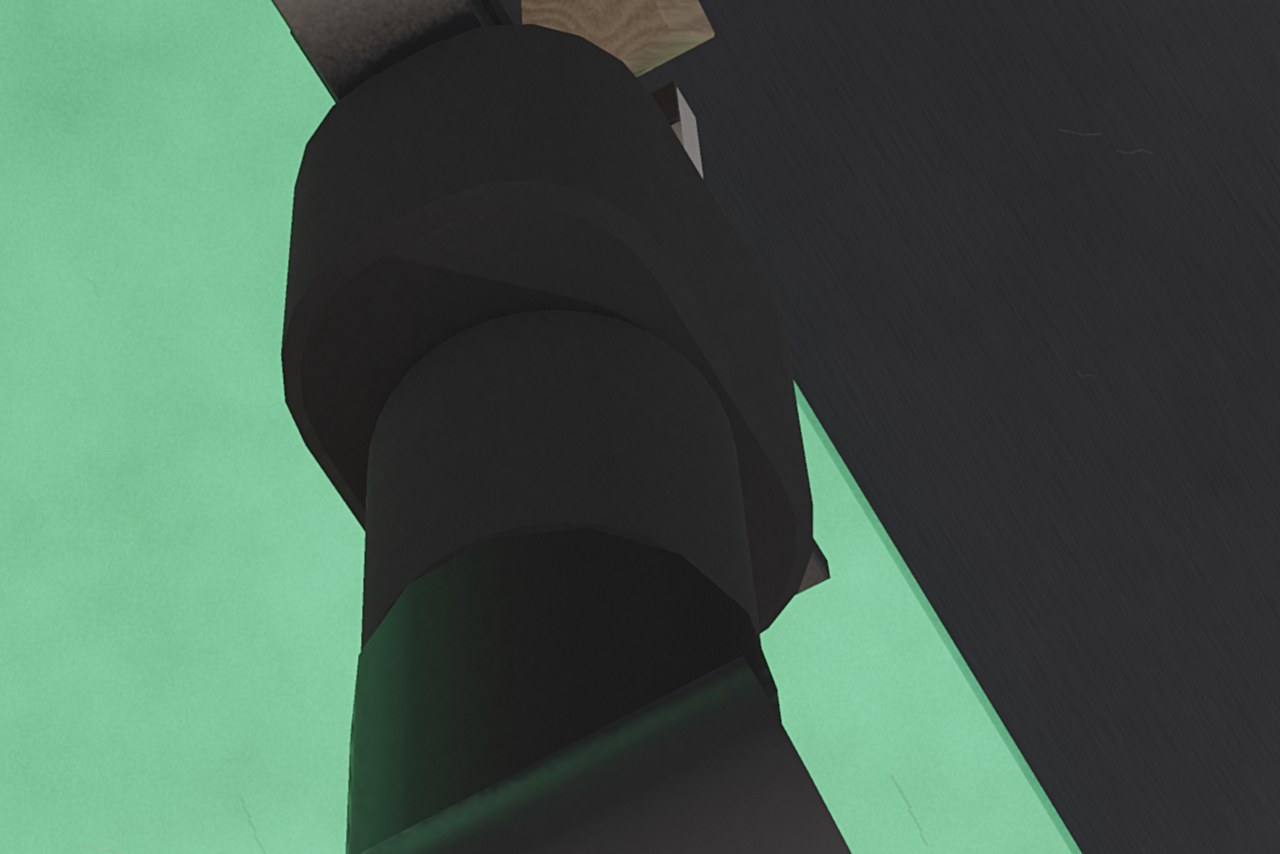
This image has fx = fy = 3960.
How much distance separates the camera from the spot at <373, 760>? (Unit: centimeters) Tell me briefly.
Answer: The spot at <373, 760> lies at roughly 41.8 centimeters from the camera.
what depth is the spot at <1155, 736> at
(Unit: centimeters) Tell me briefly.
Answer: The range from the camera to the spot at <1155, 736> is 169.3 centimeters.
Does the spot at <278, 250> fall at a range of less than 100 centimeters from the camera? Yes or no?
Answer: Yes.
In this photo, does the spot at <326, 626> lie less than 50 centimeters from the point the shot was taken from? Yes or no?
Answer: No.
